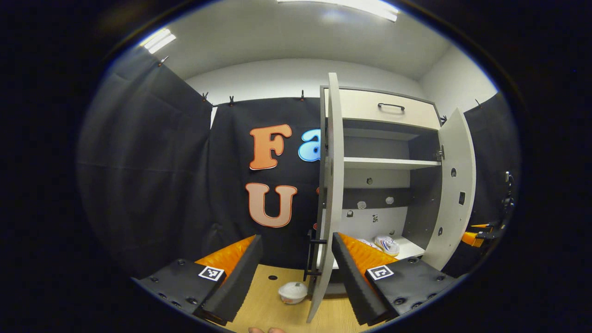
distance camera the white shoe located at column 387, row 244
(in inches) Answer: approximately 19.3 in
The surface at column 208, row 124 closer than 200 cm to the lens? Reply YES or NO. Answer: YES
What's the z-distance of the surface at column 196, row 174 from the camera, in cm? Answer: approximately 67.6 cm
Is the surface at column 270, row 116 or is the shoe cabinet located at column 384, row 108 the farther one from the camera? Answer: the surface at column 270, row 116
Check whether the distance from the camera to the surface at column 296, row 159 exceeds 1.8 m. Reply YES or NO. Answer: NO
